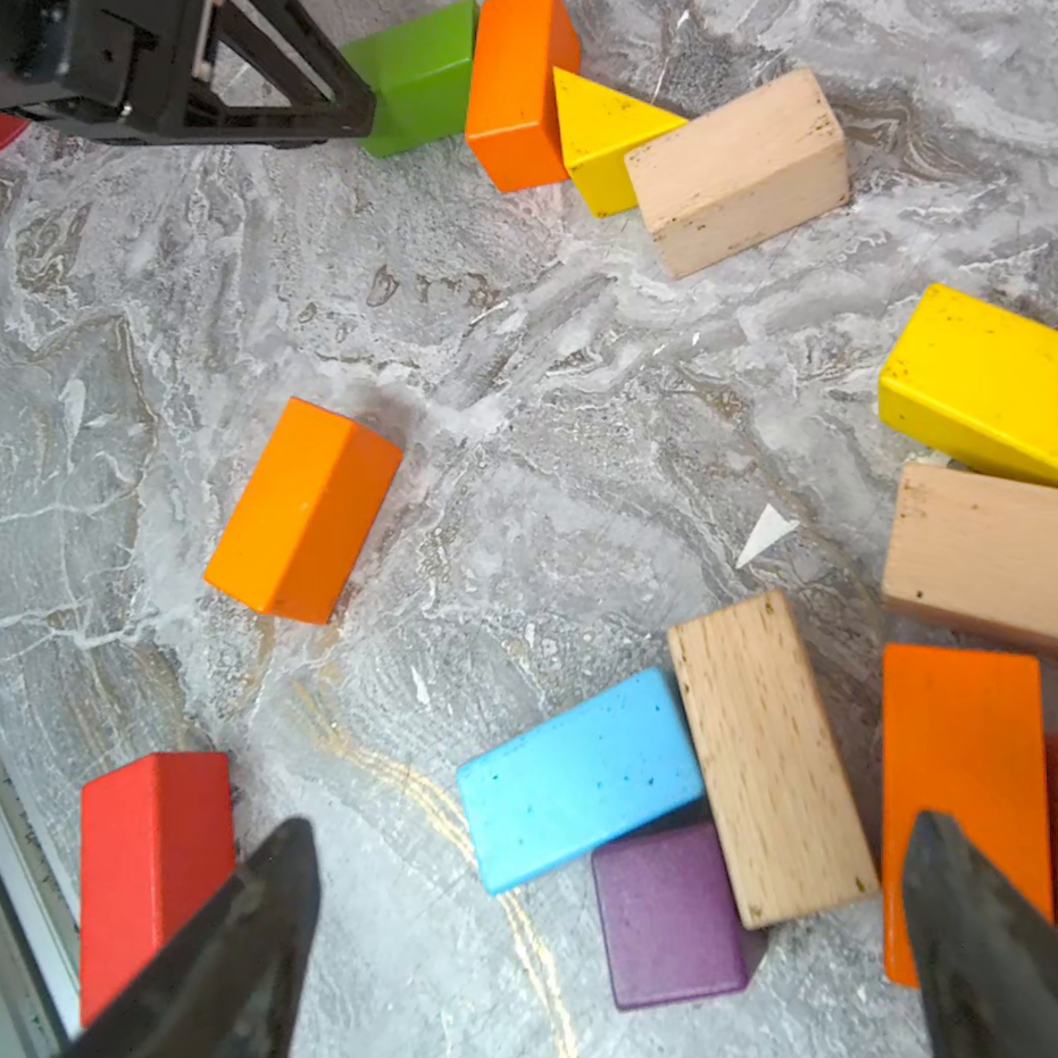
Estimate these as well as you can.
Am I right that the pale wood brick at x=767, y=759 is wider than 7 centimetres? Answer in JSON.
Answer:
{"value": false}
From this photo, how wide is the purple cube? Measure in centimeters. Answer in JSON.
Answer:
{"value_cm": 3.0}
Longest side of the blue brick at x=581, y=777 — how long? Measure in centimeters. Answer in JSON.
Answer:
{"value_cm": 5.8}
